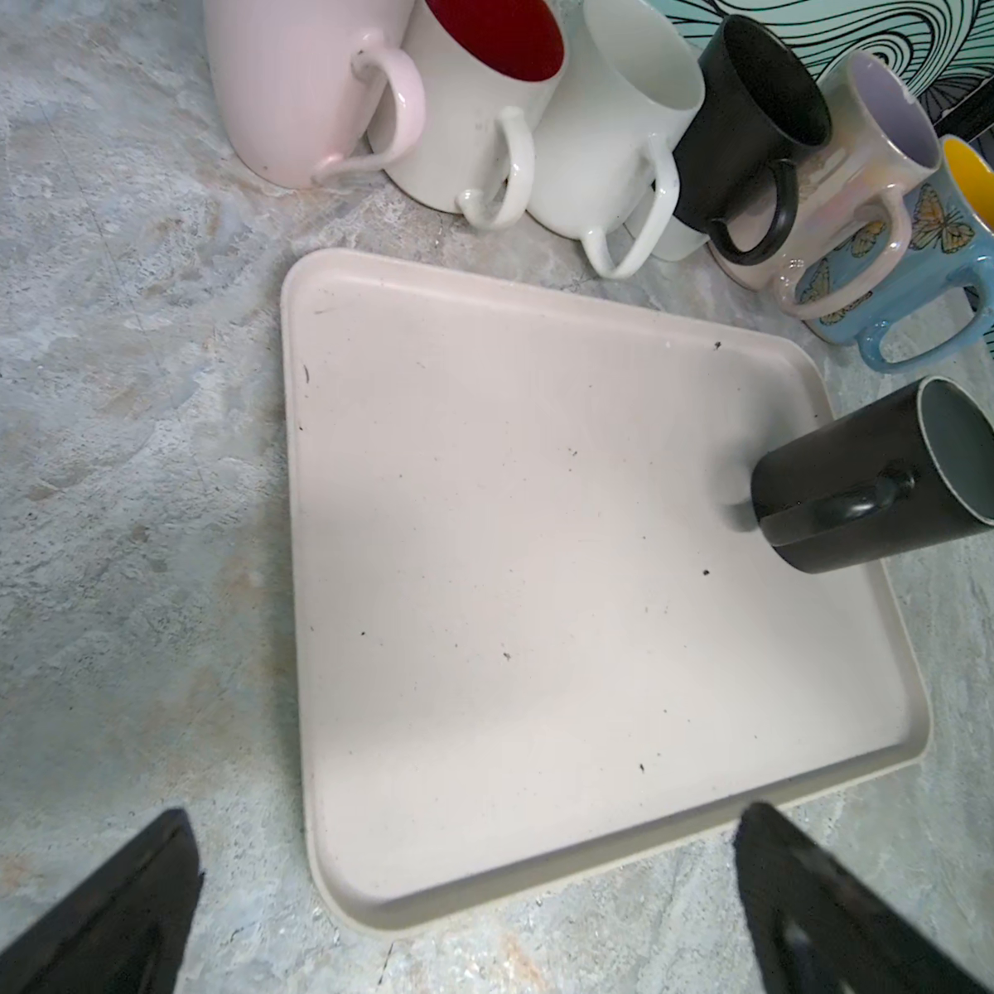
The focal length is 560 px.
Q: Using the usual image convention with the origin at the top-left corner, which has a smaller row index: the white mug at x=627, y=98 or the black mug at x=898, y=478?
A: the white mug
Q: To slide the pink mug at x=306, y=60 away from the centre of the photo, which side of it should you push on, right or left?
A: right
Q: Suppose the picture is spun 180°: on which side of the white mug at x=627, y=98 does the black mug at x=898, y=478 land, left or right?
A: left
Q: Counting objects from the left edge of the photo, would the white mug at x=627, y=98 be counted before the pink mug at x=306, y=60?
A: no
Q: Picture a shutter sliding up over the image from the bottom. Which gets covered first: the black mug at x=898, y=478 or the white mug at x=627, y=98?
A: the black mug
